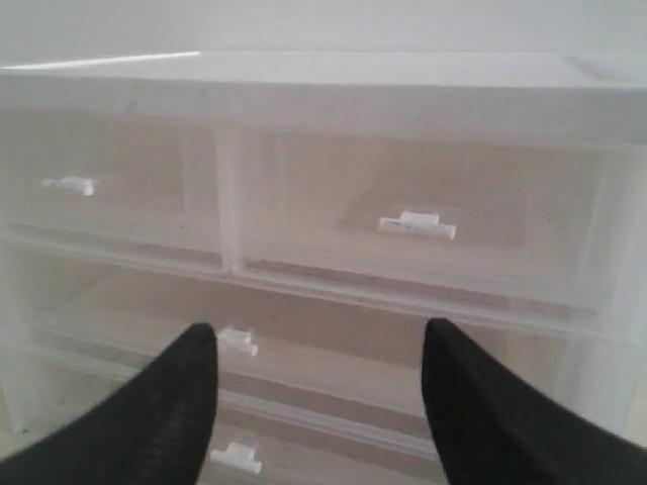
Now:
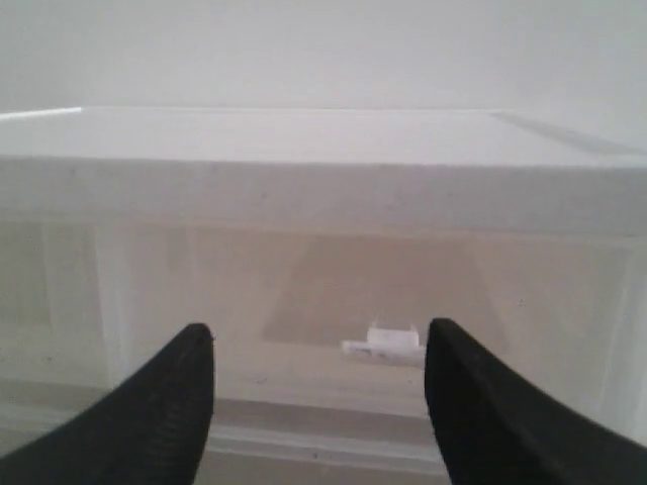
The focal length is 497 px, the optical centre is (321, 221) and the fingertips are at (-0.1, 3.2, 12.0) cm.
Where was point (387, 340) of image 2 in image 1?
[414, 218]
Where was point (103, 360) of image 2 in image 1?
[219, 231]
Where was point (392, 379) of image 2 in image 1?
[419, 253]
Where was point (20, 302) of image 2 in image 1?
[163, 187]
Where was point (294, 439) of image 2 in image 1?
[347, 291]
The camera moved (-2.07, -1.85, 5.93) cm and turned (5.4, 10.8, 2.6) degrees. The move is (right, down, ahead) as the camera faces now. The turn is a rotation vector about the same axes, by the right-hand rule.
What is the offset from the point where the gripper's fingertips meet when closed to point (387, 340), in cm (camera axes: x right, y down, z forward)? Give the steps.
In image 1: (414, 218)
Lens distortion: small
Corrected for the turn = (414, 218) rotated by (-5.4, -10.8, -2.6) degrees = (320, 263)
Parallax in y = 263 - 340 = -77 px
Pixels from centre = 263 - 221 = 42 px
Depth = (focal length × move down - pixels from centre × move ahead) / parallax = (497 × (-1.85) - 42 × 5.93) / (-77) = (-919.45 - 249.06) / (-77) = -1168.51 / (-77) = 15.2 cm
Right of the camera = (x - centre x) × depth / focal length = (387 - 321) × 15.2 / 497 = 2.0 cm
Down from the camera = (y - centre y) × depth / focal length = (340 - 221) × 15.2 / 497 = 3.6 cm
From the fingertips = (right, down, depth) - fingertips = (2.0, 3.6, 15.2) - (-0.1, 3.2, 12.0) = (2.1, 0.4, 3.2) cm
Between the fingers? no
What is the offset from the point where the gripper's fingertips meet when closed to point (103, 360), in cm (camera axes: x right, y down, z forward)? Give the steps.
In image 1: (219, 231)
Lens distortion: small
Corrected for the turn = (219, 231) rotated by (-5.4, -10.8, -2.6) degrees = (117, 287)
Parallax in y = 287 - 360 = -73 px
Pixels from centre = 287 - 221 = 66 px
Depth = (focal length × move down - pixels from centre × move ahead) / parallax = (497 × (-1.85) - 66 × 5.93) / (-73) = (-919.45 - 391.38) / (-73) = -1310.83 / (-73) = 18.0 cm
Right of the camera = (x - centre x) × depth / focal length = (103 - 321) × 18.0 / 497 = -7.9 cm
Down from the camera = (y - centre y) × depth / focal length = (360 - 221) × 18.0 / 497 = 5.0 cm
From the fingertips = (right, down, depth) - fingertips = (-7.9, 5.0, 18.0) - (-0.1, 3.2, 12.0) = (-7.8, 1.8, 6.0) cm
Between the fingers? no
